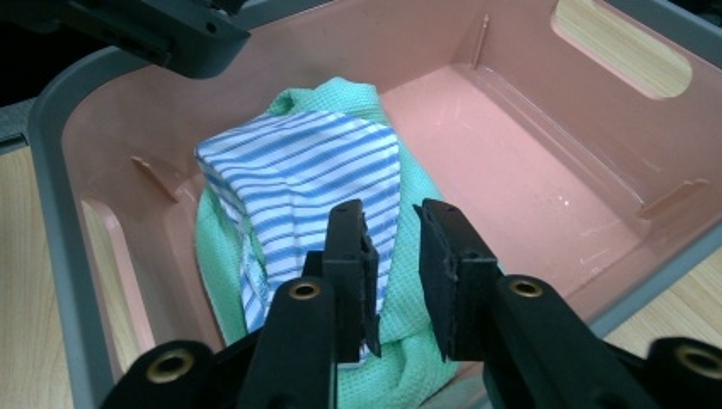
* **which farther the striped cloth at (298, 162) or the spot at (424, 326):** striped cloth at (298, 162)
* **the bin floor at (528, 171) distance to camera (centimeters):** 22.6
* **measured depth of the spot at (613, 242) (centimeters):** 20.1
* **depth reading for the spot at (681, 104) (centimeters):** 17.7
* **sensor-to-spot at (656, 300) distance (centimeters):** 18.9
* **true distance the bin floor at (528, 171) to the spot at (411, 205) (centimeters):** 9.0
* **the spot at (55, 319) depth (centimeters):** 19.1
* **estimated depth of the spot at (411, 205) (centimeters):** 18.6
